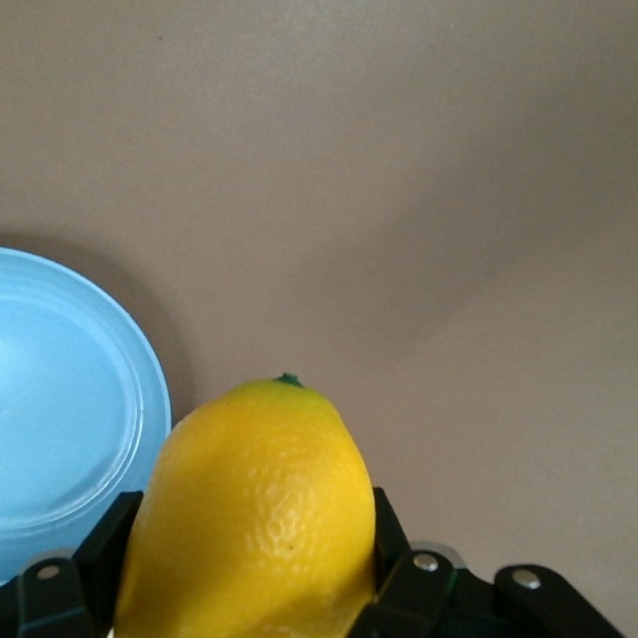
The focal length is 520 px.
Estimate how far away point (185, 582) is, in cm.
10.9
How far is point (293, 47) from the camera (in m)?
0.290
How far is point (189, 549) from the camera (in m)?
0.112
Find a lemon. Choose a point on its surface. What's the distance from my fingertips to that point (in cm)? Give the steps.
Where the fingertips would meet: pixel (251, 508), depth ≈ 16.4 cm
Lemon: pixel (250, 544), depth ≈ 11.0 cm
Forward = object depth − fingertip depth = 11.0 − 16.4 = -5.4 cm
Right of the fingertips ≈ 0.3 cm
Down from the fingertips ≈ -1.2 cm
Straight-line distance = √(forward² + right² + down²) = √((-5.4)² + 0.3² + (-1.2)²) = 5.5 cm
